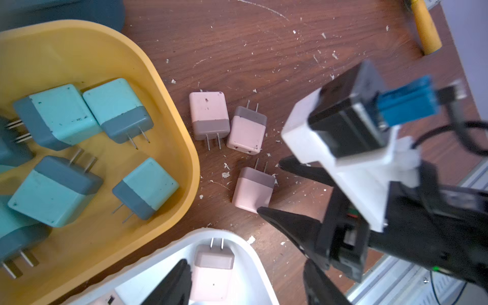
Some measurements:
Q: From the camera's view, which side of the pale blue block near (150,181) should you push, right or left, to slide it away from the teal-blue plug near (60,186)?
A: Left
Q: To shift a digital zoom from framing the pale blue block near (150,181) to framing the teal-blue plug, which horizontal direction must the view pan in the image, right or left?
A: Left
